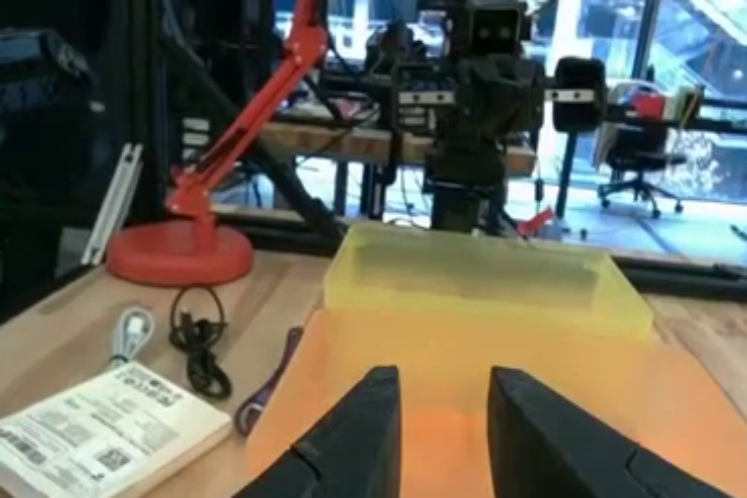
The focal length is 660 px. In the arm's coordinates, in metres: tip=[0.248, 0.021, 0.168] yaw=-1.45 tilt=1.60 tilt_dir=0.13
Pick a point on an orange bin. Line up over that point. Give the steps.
Orange bin: at (636, 381)
Spot straight below the gripper: below the image
Gap right in the image ≈ 0.171 m
Gap up in the image ≈ 0.329 m
Image right, in the arm's axes = (cos(yaw), sin(yaw)) = (cos(-1.45), sin(-1.45)) = (0.121, -0.993)
Image up, in the arm's axes = (-sin(yaw), cos(yaw)) = (0.993, 0.121)
Move = gap right × image right + gap up × image up = 0.171 × (0.121, -0.993) + 0.329 × (0.993, 0.121) = (0.347, -0.130) m
Goal = tip + move = (0.248, 0.021) + (0.347, -0.130) = (0.595, -0.109) m
Distance to move = √(0.347² + (-0.130)²) = 0.371 m
Lined up to begin with (within 0.02 m)? 0.371 ≥ 0.02, so no
